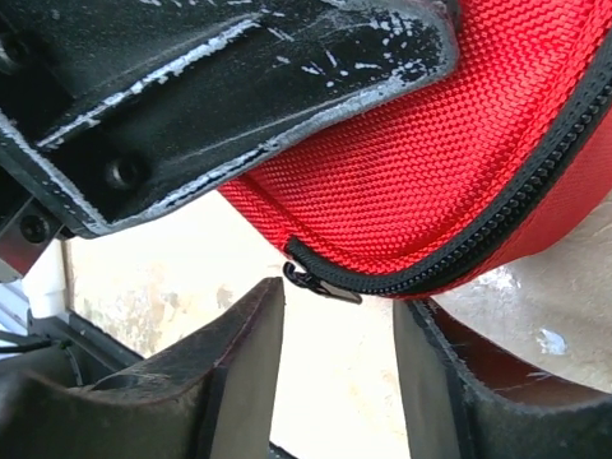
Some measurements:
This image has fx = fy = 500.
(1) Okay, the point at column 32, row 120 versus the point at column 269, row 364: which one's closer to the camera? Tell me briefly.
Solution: The nearer one is the point at column 32, row 120.
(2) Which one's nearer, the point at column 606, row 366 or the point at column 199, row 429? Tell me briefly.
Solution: Should be the point at column 199, row 429.
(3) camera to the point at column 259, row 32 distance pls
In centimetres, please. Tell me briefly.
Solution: Somewhere near 8.5 centimetres.
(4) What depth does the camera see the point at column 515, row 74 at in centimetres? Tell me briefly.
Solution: It's roughly 8.7 centimetres from the lens.
